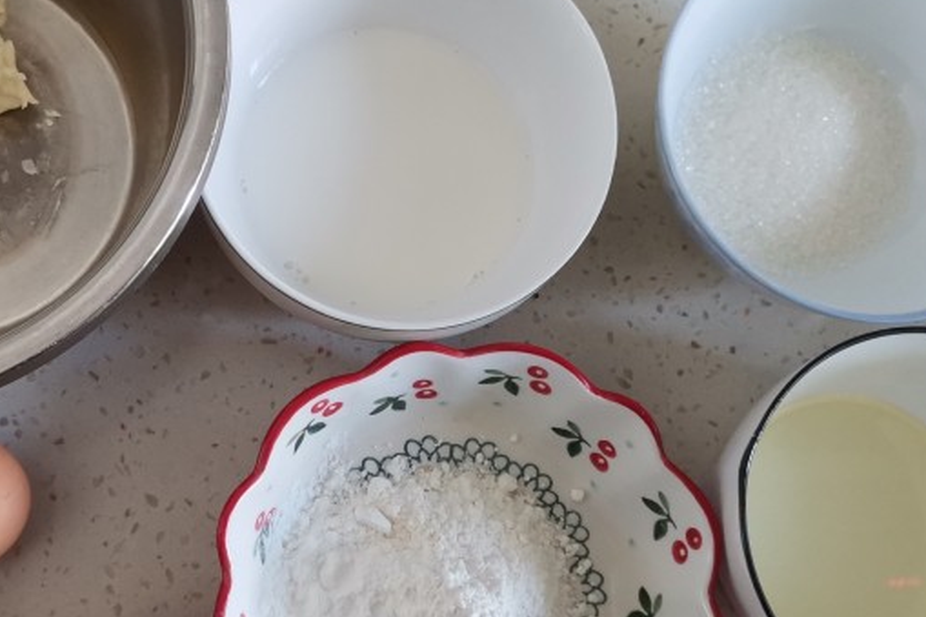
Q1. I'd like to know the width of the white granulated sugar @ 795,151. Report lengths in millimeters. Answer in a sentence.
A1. The physical width of the white granulated sugar @ 795,151 comes out to 74 mm.

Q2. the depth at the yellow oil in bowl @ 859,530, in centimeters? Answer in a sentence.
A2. The yellow oil in bowl @ 859,530 sits 52.3 cm from the camera.

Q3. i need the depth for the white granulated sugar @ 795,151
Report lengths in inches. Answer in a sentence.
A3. The z-distance from the camera to the white granulated sugar @ 795,151 is 21.5 in.

